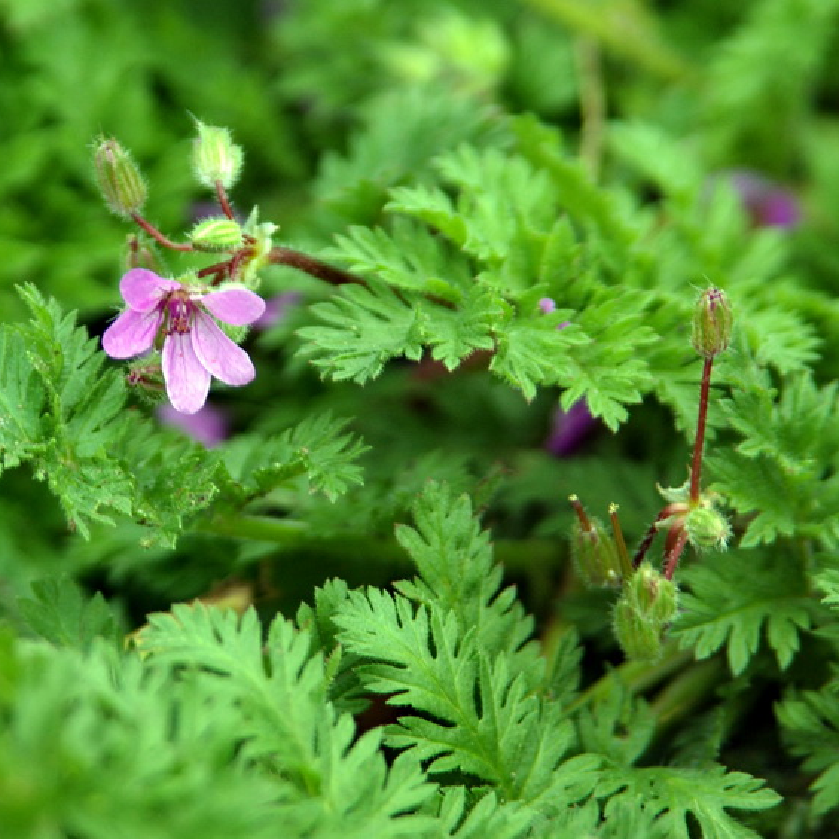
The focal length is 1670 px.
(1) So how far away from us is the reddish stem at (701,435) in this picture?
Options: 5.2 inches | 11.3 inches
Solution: 5.2 inches
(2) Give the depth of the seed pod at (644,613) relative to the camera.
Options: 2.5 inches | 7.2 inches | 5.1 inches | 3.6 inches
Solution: 5.1 inches
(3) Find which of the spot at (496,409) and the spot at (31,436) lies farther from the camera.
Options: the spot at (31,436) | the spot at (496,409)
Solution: the spot at (496,409)
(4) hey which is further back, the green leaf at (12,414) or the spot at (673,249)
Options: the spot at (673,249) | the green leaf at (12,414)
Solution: the spot at (673,249)
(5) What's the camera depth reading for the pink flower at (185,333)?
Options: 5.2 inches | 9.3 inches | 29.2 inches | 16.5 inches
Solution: 5.2 inches
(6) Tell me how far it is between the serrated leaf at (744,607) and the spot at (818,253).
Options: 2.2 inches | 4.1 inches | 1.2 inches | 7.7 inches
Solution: 2.2 inches
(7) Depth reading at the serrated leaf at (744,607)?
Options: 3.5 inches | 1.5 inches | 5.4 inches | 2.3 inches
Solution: 5.4 inches
